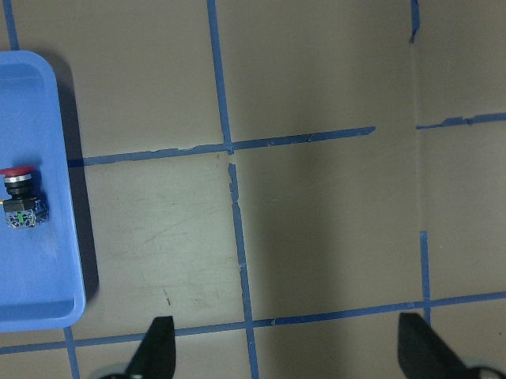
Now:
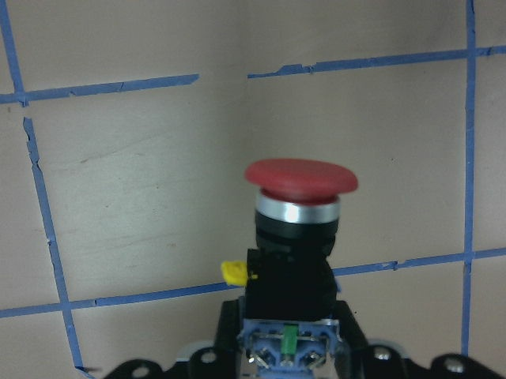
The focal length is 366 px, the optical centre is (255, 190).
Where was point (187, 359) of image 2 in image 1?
on the gripper
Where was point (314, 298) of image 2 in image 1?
out of view
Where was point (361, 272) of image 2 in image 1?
out of view
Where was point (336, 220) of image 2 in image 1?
moved
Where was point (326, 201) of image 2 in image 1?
moved
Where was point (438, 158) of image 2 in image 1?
out of view
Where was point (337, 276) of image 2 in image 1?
out of view
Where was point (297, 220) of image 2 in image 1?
out of view
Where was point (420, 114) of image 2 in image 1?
out of view
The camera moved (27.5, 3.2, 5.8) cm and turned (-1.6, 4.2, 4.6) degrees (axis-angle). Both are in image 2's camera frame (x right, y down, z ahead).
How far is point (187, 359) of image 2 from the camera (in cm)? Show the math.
In image 1: it moves with the camera, so can't triangulate
Depth by eye ~ 11.5 cm
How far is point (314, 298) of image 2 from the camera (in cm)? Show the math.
In image 1: out of view, so can't triangulate
Depth by eye ~ 13.7 cm
